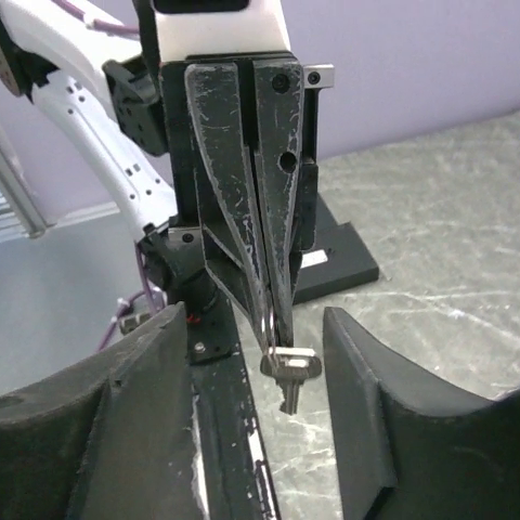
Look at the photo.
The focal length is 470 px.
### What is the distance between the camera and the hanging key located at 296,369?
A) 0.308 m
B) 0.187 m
B

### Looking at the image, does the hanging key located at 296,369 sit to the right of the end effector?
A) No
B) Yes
B

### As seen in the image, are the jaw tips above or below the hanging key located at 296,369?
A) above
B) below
A

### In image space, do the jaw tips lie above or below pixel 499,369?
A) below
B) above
B

